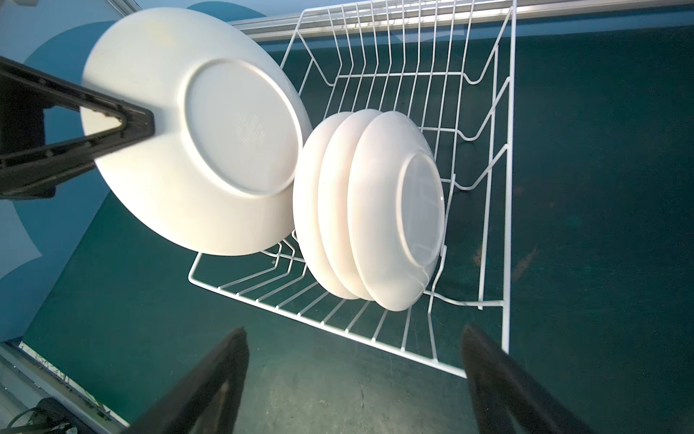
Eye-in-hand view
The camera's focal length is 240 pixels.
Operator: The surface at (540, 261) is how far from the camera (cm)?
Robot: 30.0 cm
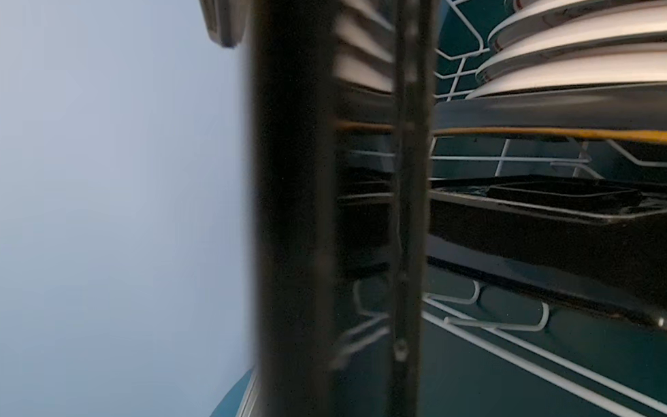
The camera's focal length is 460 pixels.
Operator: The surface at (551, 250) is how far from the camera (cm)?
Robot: 16.4 cm
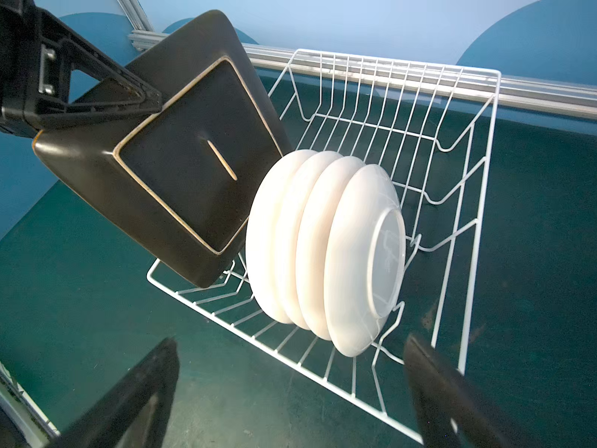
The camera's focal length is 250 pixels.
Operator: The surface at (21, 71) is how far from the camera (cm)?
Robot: 12.8 cm
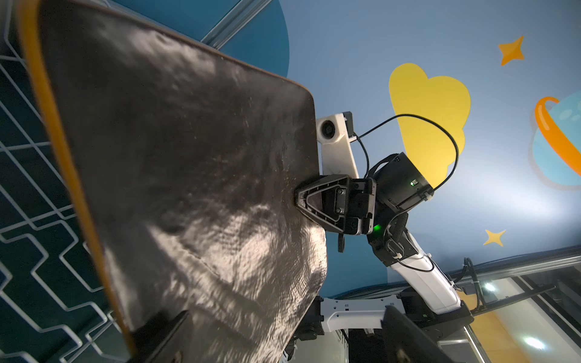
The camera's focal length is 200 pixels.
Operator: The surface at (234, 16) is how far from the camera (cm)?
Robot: 58.4 cm
